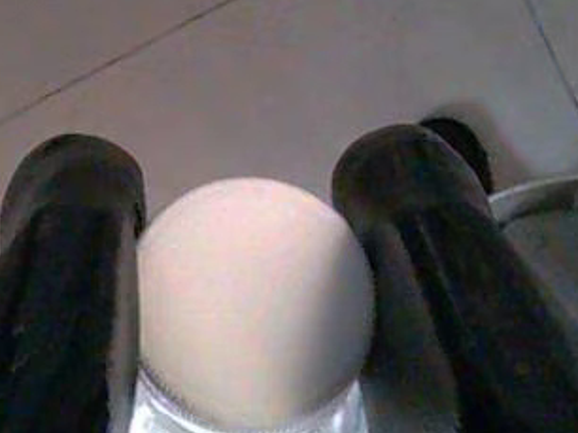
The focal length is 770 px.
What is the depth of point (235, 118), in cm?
63.6
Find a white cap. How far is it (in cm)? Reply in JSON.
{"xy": [254, 273], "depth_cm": 8.1}
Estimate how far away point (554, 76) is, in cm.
56.3
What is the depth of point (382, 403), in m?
0.081
